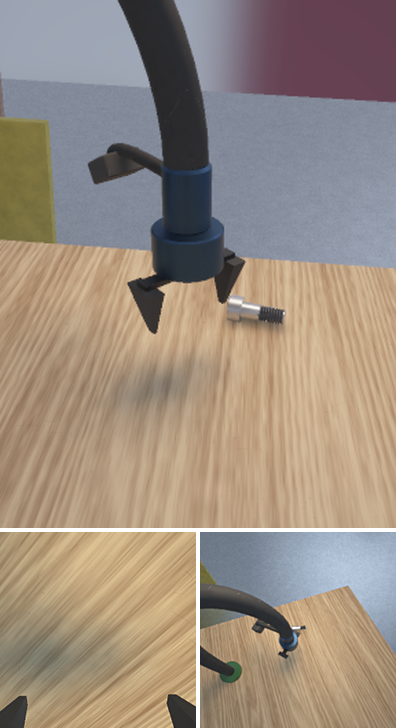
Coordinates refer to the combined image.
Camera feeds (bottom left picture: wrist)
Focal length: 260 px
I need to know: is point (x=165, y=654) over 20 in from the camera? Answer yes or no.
No
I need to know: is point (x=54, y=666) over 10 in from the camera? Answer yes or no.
No
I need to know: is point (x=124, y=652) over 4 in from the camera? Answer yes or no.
Yes
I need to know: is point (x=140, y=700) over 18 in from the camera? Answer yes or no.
No
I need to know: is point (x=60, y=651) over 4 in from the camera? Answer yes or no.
Yes
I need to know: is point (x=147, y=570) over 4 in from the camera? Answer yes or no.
Yes
